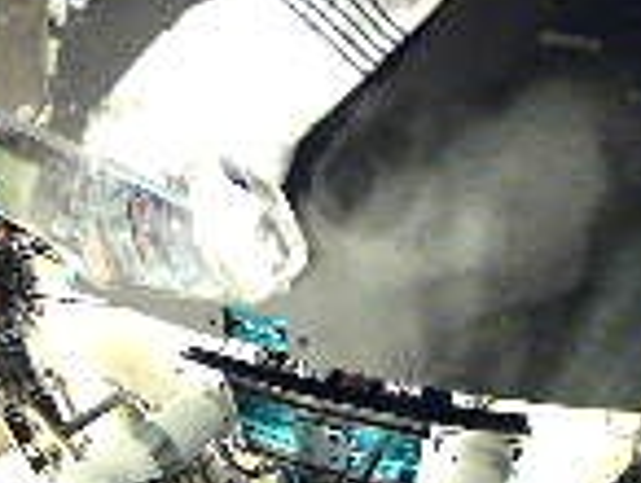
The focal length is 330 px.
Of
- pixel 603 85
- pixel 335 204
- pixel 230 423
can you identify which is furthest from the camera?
pixel 230 423

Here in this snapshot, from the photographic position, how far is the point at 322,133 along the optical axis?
0.980 feet

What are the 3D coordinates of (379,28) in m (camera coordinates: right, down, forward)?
(0.038, -0.169, 0.235)

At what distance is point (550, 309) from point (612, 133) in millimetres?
152

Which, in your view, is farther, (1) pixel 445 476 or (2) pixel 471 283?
(1) pixel 445 476

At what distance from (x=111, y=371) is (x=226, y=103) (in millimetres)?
2869

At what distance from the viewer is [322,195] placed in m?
0.309

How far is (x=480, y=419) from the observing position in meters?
0.363

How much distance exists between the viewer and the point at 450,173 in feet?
0.819

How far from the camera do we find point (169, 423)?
0.467 m

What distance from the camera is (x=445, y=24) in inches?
9.11

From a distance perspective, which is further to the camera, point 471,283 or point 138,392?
point 138,392

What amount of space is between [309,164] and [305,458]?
47.3 cm

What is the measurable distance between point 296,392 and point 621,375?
42.7 cm

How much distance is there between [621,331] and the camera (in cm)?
19.3

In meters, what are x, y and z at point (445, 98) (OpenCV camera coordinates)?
(0.095, -0.117, 0.242)

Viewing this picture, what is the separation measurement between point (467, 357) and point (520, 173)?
0.168 m

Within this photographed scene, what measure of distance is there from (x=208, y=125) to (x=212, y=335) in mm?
260

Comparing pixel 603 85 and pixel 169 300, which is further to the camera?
pixel 169 300

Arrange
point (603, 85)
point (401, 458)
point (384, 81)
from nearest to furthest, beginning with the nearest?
1. point (603, 85)
2. point (384, 81)
3. point (401, 458)

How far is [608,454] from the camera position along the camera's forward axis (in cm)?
81.3

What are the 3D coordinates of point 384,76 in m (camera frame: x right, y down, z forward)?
(0.048, -0.141, 0.264)

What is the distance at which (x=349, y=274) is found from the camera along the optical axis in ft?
1.013
